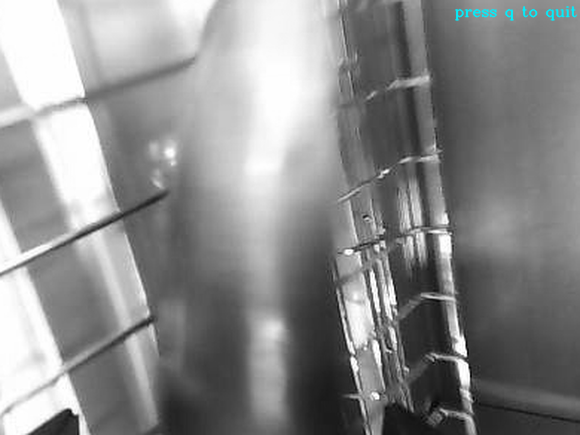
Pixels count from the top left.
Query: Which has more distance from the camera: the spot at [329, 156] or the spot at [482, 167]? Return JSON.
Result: {"value": "spot at [482, 167]"}
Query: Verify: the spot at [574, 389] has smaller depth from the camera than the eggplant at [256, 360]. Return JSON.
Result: {"value": false}
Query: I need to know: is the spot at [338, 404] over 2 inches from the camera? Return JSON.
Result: {"value": true}
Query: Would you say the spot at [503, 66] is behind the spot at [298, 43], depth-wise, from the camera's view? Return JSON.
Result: {"value": true}
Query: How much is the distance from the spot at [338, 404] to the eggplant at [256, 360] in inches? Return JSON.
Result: {"value_in": 0.6}
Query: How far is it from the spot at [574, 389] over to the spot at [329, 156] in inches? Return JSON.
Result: {"value_in": 9.5}
